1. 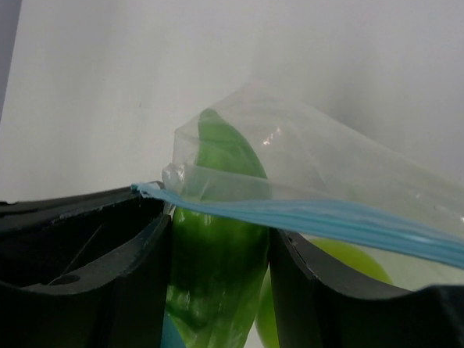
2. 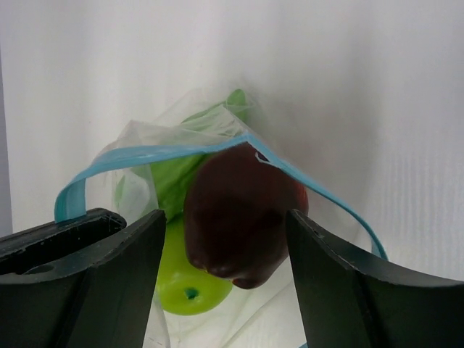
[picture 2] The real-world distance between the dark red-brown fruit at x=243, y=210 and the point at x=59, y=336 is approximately 0.10 metres.
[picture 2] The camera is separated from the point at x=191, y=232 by 0.15 metres.
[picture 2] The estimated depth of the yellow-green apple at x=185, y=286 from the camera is 0.18 metres.
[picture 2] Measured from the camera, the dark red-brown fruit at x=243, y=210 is 0.15 metres away.
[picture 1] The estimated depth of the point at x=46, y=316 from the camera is 0.04 metres.
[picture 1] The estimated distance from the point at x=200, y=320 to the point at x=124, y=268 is 0.06 metres.
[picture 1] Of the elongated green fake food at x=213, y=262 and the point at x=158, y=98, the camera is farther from the point at x=158, y=98.
